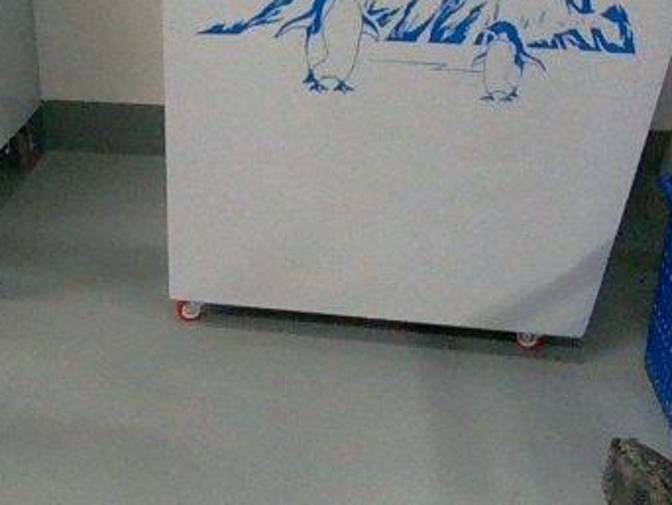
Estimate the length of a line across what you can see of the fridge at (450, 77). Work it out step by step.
Actual size ≈ 51.5 cm
Endpoints: (166, 77), (663, 77)
Apparent size = 663 − 166 = 497 px
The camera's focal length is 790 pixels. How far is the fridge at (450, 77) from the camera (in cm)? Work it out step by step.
Distance = focal length × actual size / apparent size = 790 × 51.5 / 497 = 81.9 cm
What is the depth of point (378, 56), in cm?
81.9
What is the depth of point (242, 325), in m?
1.046
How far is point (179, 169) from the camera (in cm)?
92.0
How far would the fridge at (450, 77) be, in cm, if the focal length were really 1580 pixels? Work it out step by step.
Distance = focal length × actual size / apparent size = 1580 × 51.5 / 497 = 163.7 cm
